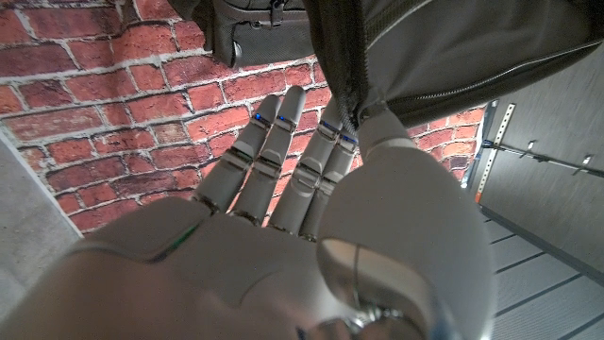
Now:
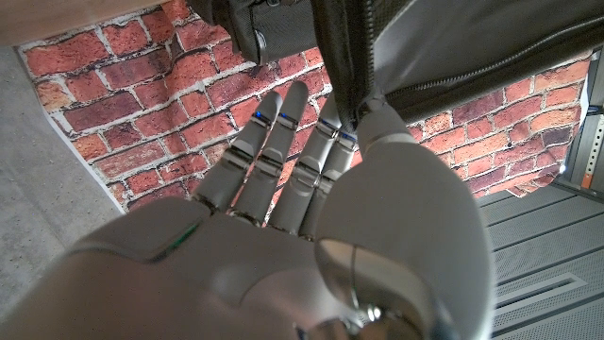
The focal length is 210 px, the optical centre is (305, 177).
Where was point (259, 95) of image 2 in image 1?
[220, 83]
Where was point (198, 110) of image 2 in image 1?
[150, 85]
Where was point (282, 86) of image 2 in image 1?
[245, 78]
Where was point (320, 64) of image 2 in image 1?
[285, 65]
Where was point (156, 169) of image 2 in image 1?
[89, 139]
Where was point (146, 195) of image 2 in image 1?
[73, 166]
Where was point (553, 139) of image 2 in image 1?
[456, 163]
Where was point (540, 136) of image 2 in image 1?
[448, 160]
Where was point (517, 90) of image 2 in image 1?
[438, 121]
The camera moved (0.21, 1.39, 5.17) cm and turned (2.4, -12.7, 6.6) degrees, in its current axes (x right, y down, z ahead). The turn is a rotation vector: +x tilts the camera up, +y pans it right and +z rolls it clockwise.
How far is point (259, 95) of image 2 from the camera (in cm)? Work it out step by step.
Match in image 1: (220, 83)
Lens distortion: small, but non-square pixels can throw off triangulation
Estimated depth ≈ 59.1 cm
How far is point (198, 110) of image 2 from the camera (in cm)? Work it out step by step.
Match in image 1: (150, 85)
Lens distortion: small, but non-square pixels can throw off triangulation
Estimated depth ≈ 58.7 cm
